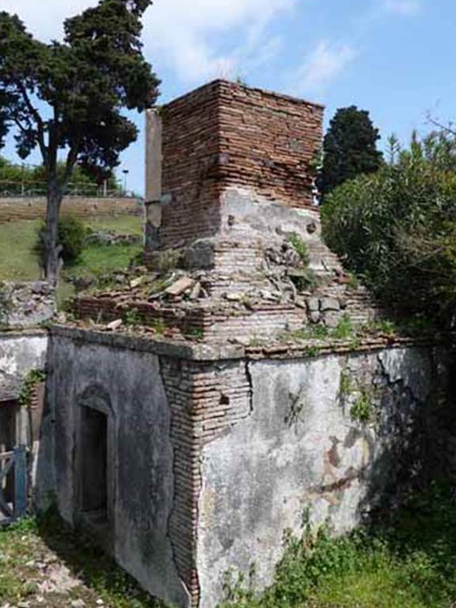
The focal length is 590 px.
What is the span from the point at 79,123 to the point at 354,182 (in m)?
15.3

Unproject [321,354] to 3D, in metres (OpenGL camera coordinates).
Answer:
(1.11, -0.60, -7.03)

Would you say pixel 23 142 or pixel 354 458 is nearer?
pixel 354 458

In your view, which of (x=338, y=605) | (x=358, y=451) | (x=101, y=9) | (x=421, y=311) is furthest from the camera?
(x=101, y=9)

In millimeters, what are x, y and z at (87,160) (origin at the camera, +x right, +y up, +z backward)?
(-6250, 6370, -26212)

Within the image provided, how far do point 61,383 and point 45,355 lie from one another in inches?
24.9

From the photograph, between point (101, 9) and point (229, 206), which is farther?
point (101, 9)

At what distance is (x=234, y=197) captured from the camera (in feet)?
25.8

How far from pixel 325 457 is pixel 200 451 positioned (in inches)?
72.8

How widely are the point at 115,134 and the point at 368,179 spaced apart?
16.7 m

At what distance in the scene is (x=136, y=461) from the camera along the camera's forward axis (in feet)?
22.7

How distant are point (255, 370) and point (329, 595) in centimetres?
264

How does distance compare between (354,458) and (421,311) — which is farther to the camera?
(421,311)

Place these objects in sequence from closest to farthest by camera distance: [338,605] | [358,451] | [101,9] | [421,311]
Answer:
1. [338,605]
2. [358,451]
3. [421,311]
4. [101,9]

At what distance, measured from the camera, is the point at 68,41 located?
986 inches

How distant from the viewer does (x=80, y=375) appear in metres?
8.19

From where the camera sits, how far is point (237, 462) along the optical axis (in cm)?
632

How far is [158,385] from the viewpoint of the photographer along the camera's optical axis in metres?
6.55

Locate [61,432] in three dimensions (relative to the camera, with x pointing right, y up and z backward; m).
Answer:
(-2.49, -1.93, -8.76)

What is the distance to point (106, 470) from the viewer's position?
8706mm

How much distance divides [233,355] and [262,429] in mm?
965

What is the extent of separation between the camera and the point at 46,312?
30.6 ft

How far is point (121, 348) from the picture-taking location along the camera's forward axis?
7.23 metres
